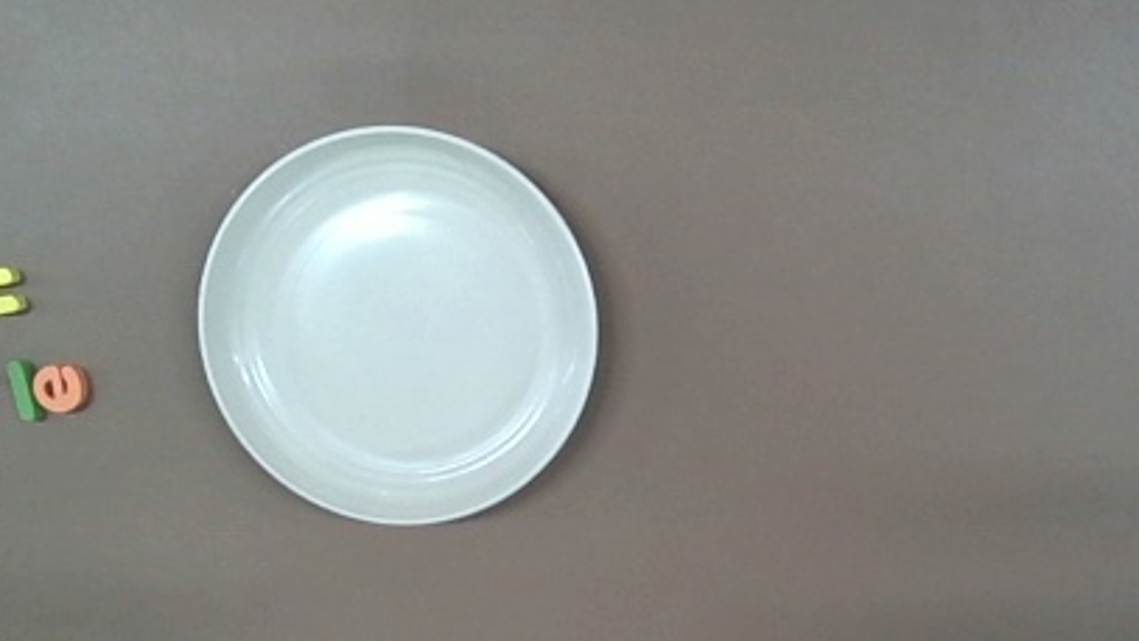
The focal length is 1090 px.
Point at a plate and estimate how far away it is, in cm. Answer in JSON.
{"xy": [395, 289], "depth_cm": 55.5}
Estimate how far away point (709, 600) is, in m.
0.588
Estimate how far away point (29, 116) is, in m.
0.543
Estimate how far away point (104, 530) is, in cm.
58.8
